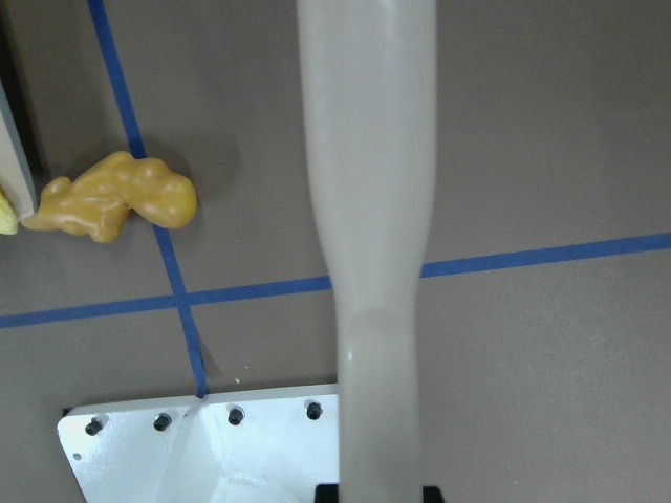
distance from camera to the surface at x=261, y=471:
37 cm
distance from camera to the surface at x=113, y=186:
30 cm
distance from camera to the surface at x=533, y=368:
33 cm
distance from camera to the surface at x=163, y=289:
35 cm
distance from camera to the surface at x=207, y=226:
33 cm
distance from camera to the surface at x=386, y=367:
12 cm
